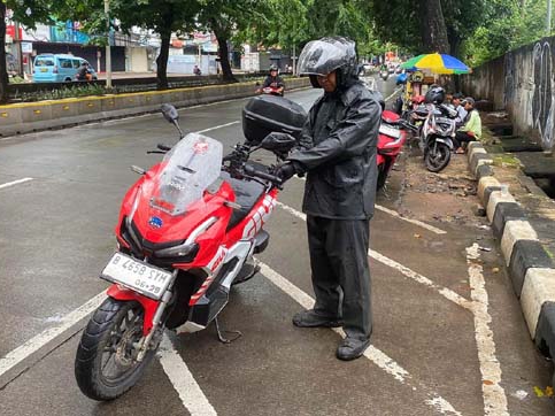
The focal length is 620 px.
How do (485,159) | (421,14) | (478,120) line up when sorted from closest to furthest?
(485,159)
(478,120)
(421,14)

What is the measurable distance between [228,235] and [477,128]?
10.2 meters

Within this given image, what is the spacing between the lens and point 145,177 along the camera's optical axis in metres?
3.47

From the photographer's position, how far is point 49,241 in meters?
6.06

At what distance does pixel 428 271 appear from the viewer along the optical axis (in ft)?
18.2

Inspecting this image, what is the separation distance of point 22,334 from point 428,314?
2815 millimetres

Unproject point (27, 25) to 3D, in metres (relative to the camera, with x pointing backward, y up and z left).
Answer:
(-17.67, 5.12, 7.03)

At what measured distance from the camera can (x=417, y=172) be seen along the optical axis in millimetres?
10927

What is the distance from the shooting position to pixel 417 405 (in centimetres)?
336

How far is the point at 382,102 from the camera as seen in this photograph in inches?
164

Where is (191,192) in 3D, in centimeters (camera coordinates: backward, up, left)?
(-329, 8, 45)

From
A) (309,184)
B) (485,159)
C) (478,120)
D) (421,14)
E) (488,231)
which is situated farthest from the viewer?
(421,14)

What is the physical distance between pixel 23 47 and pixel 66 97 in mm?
32683

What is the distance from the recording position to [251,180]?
413cm

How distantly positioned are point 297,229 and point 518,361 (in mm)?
3341

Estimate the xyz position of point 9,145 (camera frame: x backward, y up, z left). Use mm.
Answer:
(-12365, 1230, 5258)

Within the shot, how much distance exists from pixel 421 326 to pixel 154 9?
795 inches

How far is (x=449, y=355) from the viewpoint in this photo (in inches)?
155

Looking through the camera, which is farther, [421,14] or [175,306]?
[421,14]

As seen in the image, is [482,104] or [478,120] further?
[482,104]

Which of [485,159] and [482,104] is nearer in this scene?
[485,159]

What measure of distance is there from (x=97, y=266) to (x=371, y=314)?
2.52m

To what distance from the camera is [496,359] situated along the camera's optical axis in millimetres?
3886
